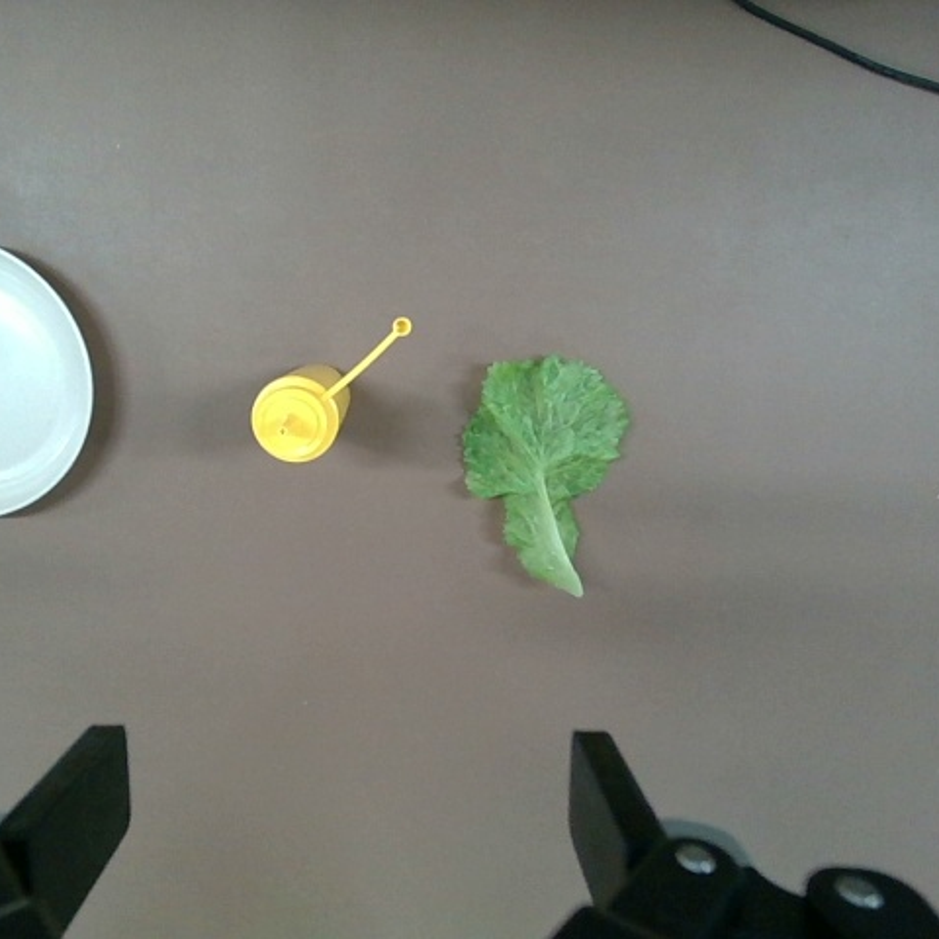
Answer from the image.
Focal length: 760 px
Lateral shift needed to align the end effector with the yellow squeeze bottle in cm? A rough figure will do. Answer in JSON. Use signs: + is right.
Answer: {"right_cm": -4}
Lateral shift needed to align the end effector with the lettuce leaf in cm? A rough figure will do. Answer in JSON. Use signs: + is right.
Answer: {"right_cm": 11}
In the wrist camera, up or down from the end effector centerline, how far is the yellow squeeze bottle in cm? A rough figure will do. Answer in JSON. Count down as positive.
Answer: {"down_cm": -7}
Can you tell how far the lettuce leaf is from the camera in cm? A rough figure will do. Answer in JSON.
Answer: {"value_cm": 54}
